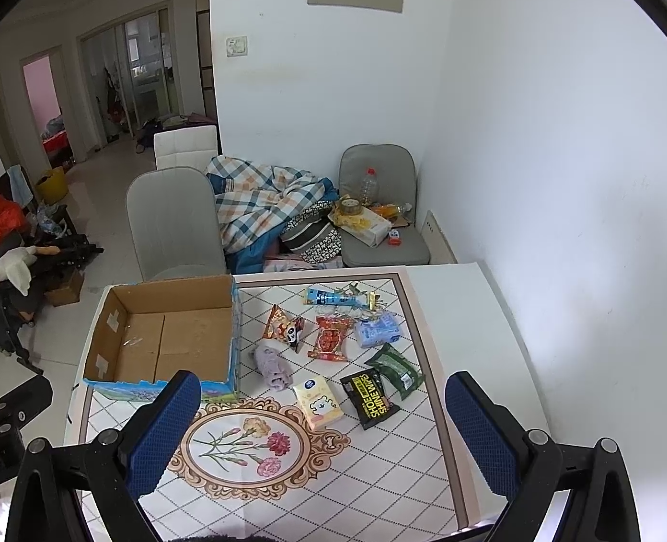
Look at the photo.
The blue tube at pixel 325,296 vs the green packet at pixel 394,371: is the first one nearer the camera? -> No.
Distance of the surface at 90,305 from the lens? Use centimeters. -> Around 146.1 centimeters.
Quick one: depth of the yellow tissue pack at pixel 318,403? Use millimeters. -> Around 512 millimeters.
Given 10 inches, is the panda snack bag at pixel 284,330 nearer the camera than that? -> No.
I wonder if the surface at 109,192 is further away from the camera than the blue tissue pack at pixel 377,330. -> Yes.
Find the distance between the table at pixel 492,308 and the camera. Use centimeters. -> Around 75.9 centimeters.
